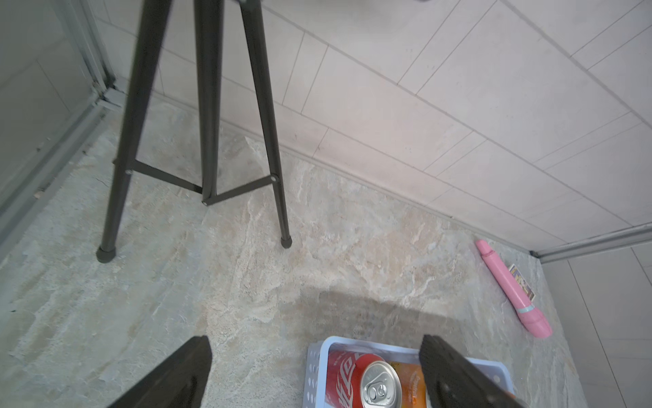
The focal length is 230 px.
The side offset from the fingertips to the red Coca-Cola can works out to 5 cm right.
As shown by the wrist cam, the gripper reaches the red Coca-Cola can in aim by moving down.
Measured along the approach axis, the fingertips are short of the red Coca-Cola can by 7 cm.
